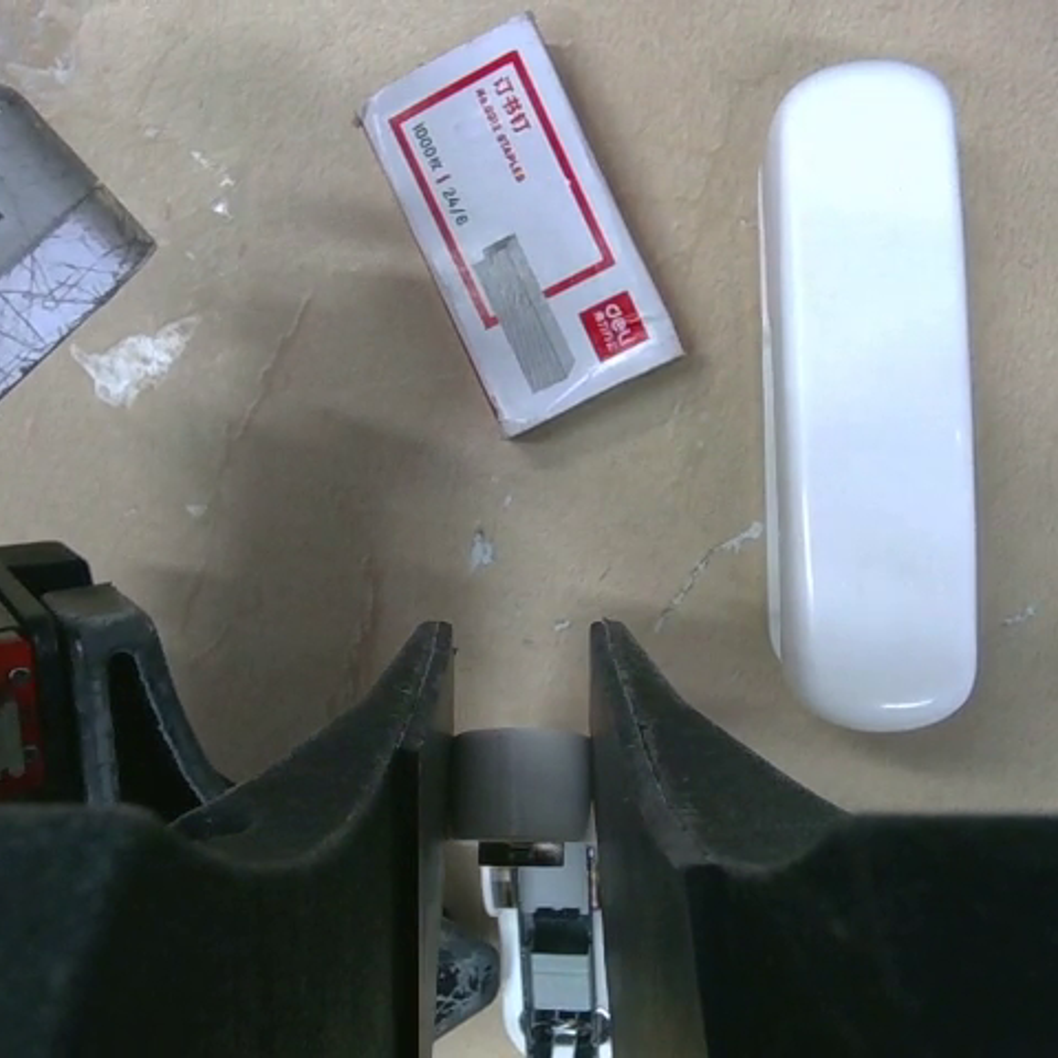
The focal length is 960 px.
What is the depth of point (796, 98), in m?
0.147
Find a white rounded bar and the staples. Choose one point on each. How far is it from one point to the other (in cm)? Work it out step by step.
White rounded bar: pixel (871, 397), depth ~ 14.4 cm
Staples: pixel (521, 221), depth ~ 17.5 cm
Gap in the image plane ~ 6.5 cm
Depth gap = 17.5 - 14.4 = 3.1 cm
Straight-line distance = sqrt(gap in the image plane**2 + depth gap**2) = sqrt(6.5**2 + 3.1**2) = 7.2 cm
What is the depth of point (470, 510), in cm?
20.0
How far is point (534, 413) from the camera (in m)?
0.180
